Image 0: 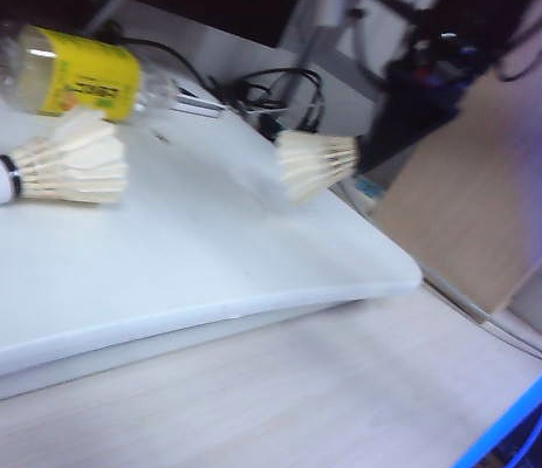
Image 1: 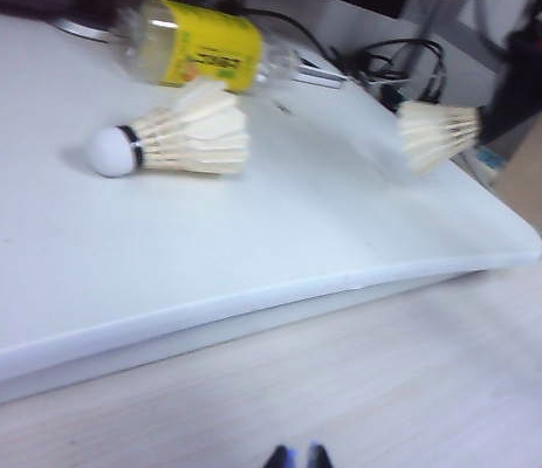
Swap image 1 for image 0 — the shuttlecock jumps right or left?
left
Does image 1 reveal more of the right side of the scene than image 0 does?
no
